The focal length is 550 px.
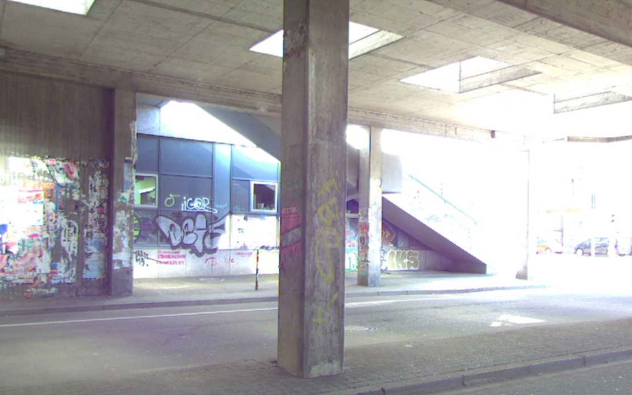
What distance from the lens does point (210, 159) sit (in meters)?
17.3

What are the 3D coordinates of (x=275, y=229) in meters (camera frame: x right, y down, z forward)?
(-0.41, 0.31, 5.52)

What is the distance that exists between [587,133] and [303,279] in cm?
1763

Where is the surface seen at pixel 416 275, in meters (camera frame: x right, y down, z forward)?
(3.31, 2.47, 18.30)

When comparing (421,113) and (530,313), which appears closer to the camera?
(530,313)

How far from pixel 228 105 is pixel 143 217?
14.7 feet

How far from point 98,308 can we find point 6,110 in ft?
14.4

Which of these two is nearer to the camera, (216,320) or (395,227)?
(216,320)

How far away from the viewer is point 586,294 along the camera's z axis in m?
13.9

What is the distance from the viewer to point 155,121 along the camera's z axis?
16.4 metres

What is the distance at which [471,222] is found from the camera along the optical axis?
2083cm

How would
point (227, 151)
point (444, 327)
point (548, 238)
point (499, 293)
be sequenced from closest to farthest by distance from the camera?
point (444, 327), point (499, 293), point (227, 151), point (548, 238)

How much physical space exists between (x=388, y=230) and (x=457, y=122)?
496cm

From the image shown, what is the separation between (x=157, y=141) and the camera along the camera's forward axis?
16436mm

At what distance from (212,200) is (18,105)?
6787mm

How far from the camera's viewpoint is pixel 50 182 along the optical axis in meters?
11.7

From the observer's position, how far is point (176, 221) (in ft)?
54.9

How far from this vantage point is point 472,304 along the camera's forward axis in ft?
38.1

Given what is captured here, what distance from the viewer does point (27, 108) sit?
11.5 meters

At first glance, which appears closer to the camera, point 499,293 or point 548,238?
point 499,293

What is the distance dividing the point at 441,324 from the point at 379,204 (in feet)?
36.4

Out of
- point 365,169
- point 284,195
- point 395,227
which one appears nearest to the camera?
point 284,195

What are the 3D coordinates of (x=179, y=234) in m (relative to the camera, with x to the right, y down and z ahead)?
(-4.15, 1.07, 16.71)
